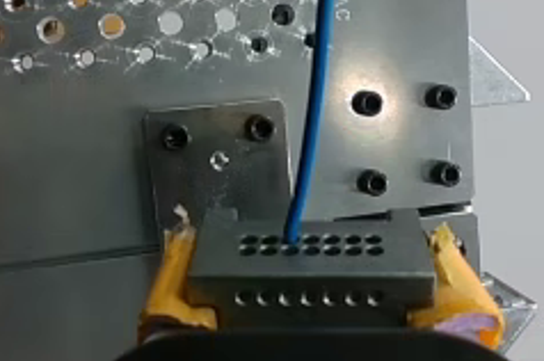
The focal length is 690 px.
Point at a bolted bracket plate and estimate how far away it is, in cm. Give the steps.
Location: (213, 179)
Endpoints: (146, 172), (290, 159)
Size in the image = sqrt((290 - 146)^2 + (172 - 159)^2) = 145 px
Physical size ≈ 5.1 cm
Distance from the camera = focal length * physical size / size in the image = 690 * 5.1 / 145 = 24.3 cm
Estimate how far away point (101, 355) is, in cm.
25.1
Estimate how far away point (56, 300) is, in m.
0.24
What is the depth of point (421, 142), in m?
0.27
